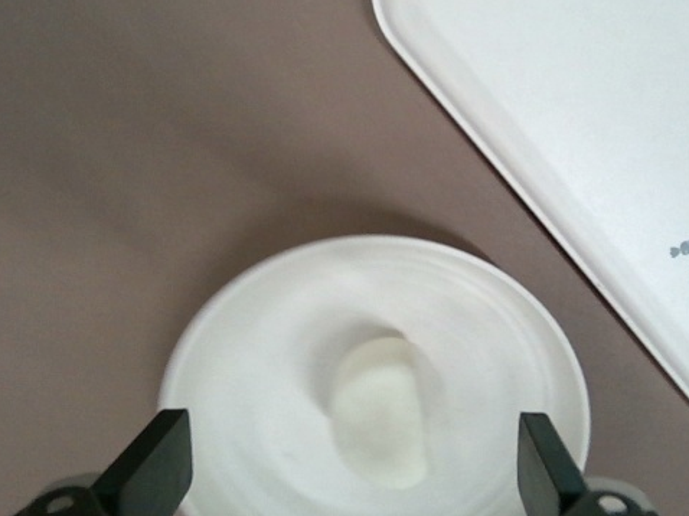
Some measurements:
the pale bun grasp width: 3.8 centimeters
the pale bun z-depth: 22.6 centimeters
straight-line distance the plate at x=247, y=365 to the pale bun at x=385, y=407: 7.3 centimeters
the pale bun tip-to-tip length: 6.3 centimeters
